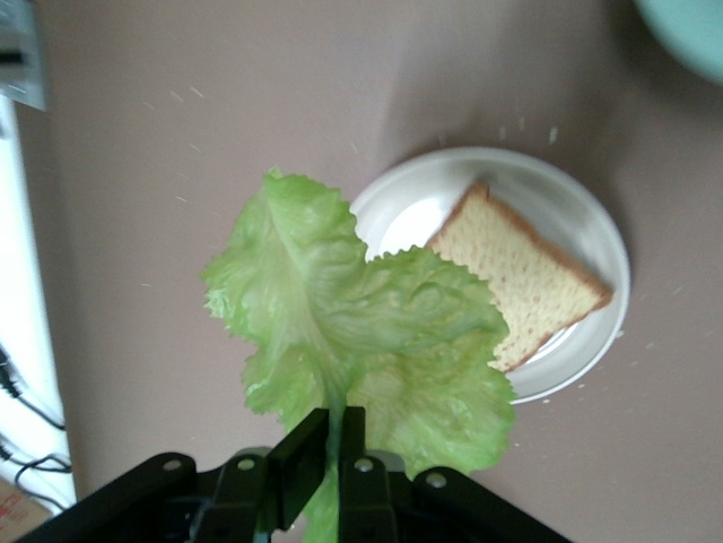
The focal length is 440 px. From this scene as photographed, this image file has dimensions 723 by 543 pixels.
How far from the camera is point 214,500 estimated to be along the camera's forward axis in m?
0.096

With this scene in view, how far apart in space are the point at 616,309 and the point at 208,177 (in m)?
0.317

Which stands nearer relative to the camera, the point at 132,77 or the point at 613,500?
the point at 132,77

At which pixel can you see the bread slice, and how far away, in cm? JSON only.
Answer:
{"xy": [523, 290], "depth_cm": 29.3}

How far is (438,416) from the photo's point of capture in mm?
160

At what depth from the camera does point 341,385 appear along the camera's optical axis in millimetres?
151

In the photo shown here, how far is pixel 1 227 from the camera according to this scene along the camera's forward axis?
46.6cm

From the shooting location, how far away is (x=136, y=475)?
0.103 m

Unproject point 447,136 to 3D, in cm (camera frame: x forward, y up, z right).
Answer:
(28.6, 9.0, 5.5)

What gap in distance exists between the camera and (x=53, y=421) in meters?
0.628

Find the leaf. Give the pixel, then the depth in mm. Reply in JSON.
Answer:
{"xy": [351, 345], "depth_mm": 153}

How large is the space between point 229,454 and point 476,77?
488mm

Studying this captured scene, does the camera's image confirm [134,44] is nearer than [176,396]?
Yes

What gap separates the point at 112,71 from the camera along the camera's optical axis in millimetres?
338

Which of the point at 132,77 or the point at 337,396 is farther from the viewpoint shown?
the point at 132,77

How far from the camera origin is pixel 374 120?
0.296 metres

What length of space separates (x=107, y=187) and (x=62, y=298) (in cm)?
17.8

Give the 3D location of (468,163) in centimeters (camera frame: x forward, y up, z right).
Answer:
(27.1, 6.8, 6.4)

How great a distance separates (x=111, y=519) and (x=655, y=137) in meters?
0.304
